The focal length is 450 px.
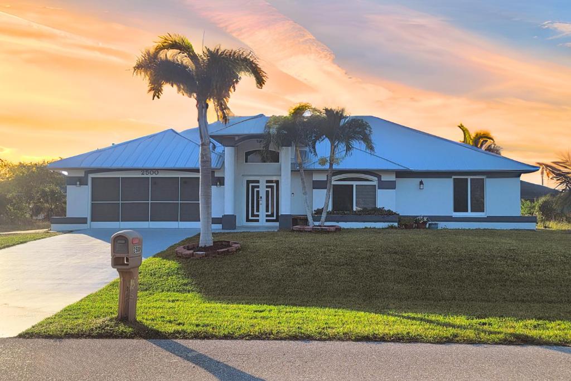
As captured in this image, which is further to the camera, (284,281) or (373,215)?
(373,215)

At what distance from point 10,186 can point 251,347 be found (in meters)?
30.8

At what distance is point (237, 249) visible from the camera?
484 inches

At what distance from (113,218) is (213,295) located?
13.8m

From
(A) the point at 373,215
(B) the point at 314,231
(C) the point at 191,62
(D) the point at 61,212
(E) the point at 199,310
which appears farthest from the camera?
(D) the point at 61,212

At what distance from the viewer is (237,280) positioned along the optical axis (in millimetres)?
9945

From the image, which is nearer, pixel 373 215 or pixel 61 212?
pixel 373 215

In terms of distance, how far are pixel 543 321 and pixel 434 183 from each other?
578 inches

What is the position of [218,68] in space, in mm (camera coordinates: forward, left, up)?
(12094, 1787, 3275)

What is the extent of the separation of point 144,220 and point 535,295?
16.6m

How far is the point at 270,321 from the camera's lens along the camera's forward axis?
22.7 ft

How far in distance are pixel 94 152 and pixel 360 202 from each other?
12.9 meters

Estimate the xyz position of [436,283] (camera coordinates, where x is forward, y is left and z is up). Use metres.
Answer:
(9.83, -3.29, -2.03)

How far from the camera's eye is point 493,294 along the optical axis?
30.2 ft

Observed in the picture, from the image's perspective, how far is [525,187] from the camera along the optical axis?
1655 inches

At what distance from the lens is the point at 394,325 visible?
22.1ft

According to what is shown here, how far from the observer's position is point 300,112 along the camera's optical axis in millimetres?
16625

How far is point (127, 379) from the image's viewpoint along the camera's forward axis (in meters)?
4.77

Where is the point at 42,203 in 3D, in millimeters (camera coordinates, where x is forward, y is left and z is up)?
(30234, 16281, -897)

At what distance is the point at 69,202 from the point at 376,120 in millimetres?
16673

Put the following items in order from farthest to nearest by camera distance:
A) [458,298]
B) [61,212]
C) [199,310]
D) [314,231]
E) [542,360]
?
1. [61,212]
2. [314,231]
3. [458,298]
4. [199,310]
5. [542,360]

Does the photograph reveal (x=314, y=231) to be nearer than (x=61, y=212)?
Yes

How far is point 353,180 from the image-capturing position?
20906 millimetres
